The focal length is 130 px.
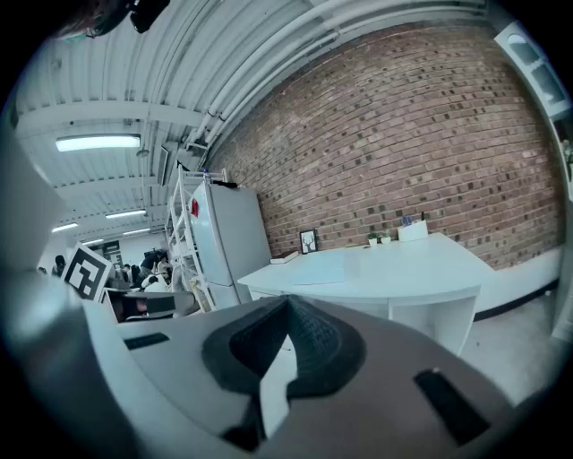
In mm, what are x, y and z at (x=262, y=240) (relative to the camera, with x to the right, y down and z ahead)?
(-257, 113, 1361)

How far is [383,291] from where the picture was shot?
1.117ft

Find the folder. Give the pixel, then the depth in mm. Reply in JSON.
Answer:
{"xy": [327, 268], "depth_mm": 519}

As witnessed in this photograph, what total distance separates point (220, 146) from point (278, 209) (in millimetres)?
1667

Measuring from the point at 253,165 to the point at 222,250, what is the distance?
1.044 m

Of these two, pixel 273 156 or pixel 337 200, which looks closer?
pixel 337 200

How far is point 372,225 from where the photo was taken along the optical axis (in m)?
0.857

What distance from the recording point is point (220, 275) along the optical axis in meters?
1.035

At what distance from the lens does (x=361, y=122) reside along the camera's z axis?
759mm

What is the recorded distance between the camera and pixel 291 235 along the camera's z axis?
1.300 metres

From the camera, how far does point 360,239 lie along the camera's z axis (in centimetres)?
92.3

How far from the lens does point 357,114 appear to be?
75.6 centimetres

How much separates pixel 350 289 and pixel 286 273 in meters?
0.439

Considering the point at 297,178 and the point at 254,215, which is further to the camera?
the point at 254,215

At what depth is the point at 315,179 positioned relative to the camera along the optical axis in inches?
41.84

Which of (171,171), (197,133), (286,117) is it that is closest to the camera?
(286,117)

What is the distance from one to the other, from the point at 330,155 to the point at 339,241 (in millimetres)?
678

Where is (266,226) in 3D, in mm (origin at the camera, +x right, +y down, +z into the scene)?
(-241, -37, 1494)
